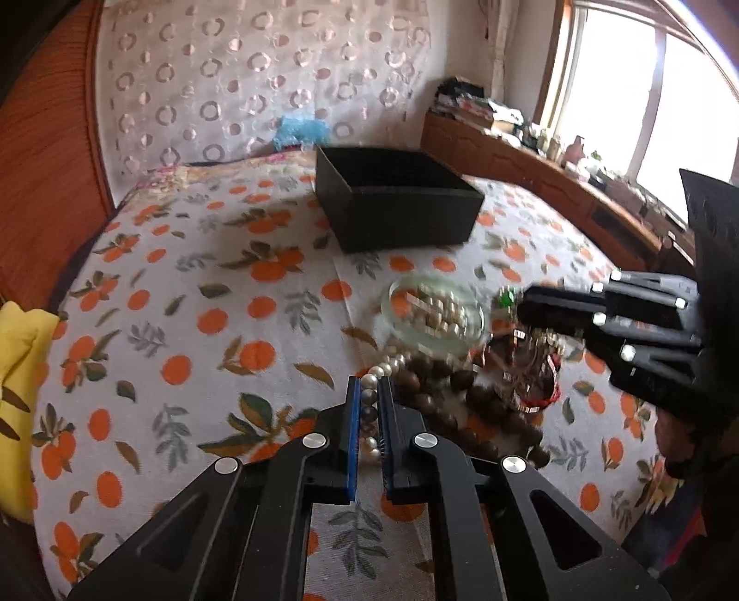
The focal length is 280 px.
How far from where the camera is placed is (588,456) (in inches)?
4.99

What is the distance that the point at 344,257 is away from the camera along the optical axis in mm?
222

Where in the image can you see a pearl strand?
(370, 407)

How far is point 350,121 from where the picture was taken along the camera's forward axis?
5.615 feet

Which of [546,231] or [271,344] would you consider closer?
[271,344]

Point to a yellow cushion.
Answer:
[19, 370]

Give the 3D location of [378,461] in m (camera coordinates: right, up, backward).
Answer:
(0.005, -0.069, -0.121)

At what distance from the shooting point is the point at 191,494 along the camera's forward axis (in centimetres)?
5.0

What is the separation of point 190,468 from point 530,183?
1669 millimetres

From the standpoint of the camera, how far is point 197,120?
4.241 feet

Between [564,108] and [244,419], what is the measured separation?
2.345 m

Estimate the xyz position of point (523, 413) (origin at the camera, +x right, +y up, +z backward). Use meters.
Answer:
(0.093, -0.059, -0.144)

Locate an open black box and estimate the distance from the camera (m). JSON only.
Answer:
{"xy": [393, 204], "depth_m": 0.201}

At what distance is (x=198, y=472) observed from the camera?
0.102 metres

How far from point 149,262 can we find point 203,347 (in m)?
0.123

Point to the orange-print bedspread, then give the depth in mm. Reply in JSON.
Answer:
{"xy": [185, 301], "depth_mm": 170}

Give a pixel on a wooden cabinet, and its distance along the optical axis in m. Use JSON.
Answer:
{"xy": [554, 185], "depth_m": 1.091}

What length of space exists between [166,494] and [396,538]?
111 millimetres

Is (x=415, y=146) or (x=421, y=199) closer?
(x=421, y=199)

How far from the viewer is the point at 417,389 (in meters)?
0.137

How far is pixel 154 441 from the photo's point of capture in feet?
0.347

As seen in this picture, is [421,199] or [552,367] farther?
[421,199]
